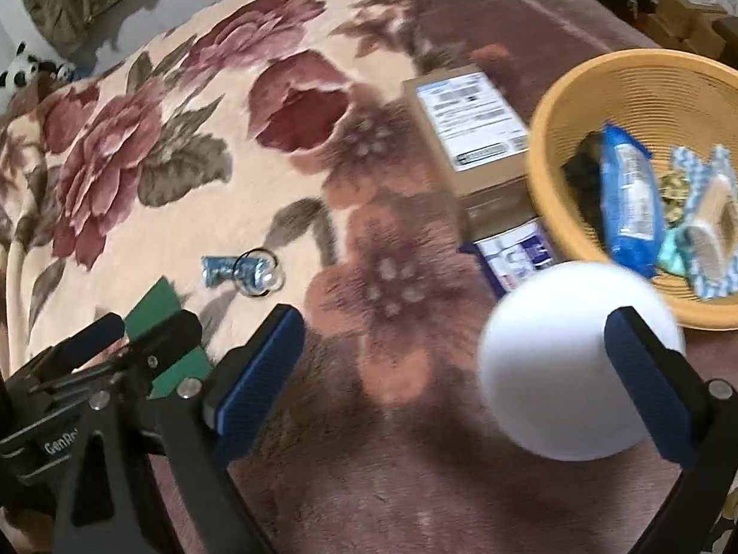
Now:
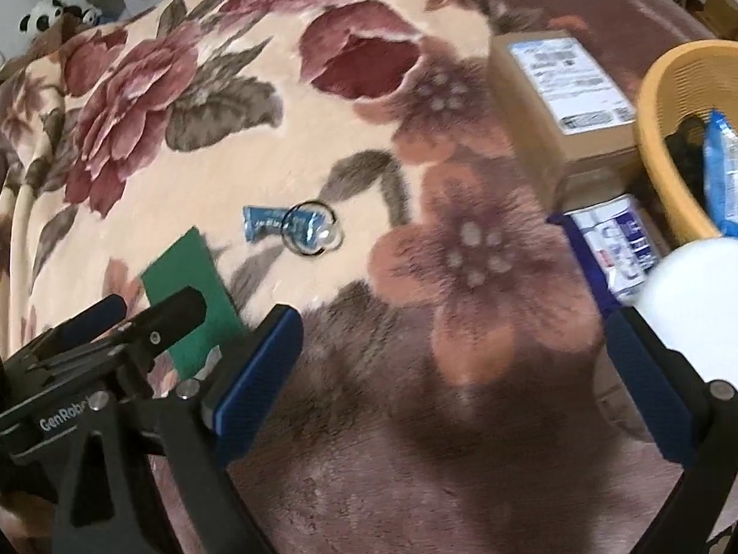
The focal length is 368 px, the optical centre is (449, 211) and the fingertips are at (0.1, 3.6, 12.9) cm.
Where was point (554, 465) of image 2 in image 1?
[471, 475]
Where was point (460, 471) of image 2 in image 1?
[388, 479]
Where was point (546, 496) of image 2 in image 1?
[466, 503]
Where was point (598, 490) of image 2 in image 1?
[515, 499]
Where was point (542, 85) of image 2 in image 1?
[441, 125]
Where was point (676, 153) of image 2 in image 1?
[575, 173]
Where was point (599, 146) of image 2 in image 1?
[493, 177]
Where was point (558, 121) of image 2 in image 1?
[452, 159]
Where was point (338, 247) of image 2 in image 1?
[280, 288]
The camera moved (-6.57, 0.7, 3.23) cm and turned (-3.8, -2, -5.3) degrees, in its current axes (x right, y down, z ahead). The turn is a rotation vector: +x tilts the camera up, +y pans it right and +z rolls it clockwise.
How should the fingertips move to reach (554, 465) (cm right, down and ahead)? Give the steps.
Same point in image 1: (471, 475)
Lens distortion: too large to triangulate
Depth ≈ 20.4 cm
Right of the camera ≈ 7.3 cm
Down from the camera ≈ 17.7 cm
Offset = (right, down, depth) - fingertips = (7.3, 17.7, 20.4) - (0.1, 3.6, 12.9) = (7.2, 14.1, 7.5) cm
Is that point where the fingertips would close? no
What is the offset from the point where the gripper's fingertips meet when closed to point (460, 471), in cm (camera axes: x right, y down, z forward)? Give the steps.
Same point in image 1: (388, 479)
Lens distortion: too large to triangulate
Depth ≈ 21.1 cm
Right of the camera ≈ 0.8 cm
Down from the camera ≈ 18.2 cm
Offset = (right, down, depth) - fingertips = (0.8, 18.2, 21.1) - (0.1, 3.6, 12.9) = (0.7, 14.6, 8.2) cm
Is that point where the fingertips would close? no
